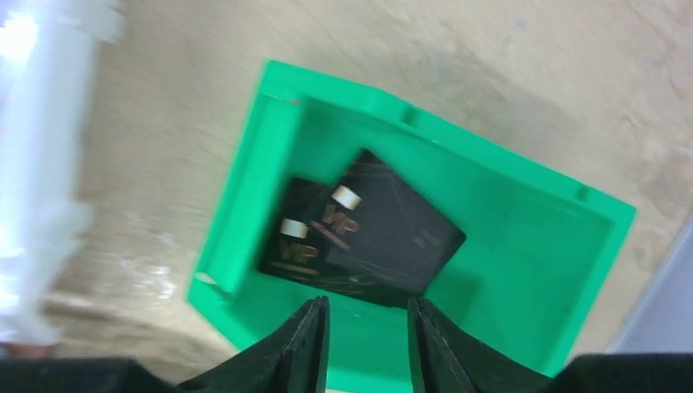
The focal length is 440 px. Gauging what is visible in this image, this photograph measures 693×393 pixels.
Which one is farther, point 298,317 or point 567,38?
point 567,38

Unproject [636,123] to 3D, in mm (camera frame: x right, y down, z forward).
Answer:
(198, -50, 286)

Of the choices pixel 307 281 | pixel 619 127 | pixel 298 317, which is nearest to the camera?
pixel 298 317

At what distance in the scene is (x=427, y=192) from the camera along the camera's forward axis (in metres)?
0.26

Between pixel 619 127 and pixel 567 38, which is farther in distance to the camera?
pixel 619 127

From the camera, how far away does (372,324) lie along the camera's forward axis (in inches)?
9.48

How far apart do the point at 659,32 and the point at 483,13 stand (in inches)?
5.09

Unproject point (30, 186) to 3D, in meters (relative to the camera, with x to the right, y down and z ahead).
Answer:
(-0.102, -0.003, 0.148)

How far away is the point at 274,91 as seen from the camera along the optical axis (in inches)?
7.69

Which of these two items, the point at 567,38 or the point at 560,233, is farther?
the point at 567,38

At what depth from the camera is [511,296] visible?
0.25 meters

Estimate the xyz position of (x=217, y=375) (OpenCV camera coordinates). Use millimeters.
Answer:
(-23, 33, 80)

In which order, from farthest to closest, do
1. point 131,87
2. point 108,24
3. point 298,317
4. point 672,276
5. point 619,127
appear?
point 672,276
point 619,127
point 131,87
point 108,24
point 298,317

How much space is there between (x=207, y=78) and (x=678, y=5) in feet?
0.97

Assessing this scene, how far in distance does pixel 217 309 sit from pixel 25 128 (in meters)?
0.10

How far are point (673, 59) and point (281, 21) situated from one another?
10.16 inches

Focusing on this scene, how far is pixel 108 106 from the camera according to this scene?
217 mm

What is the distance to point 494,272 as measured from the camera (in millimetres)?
271

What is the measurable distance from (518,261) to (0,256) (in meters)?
0.24

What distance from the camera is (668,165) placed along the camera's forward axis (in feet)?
0.98

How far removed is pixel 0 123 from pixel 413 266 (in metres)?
0.22

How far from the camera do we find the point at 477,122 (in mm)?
260

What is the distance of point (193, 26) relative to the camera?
218 mm
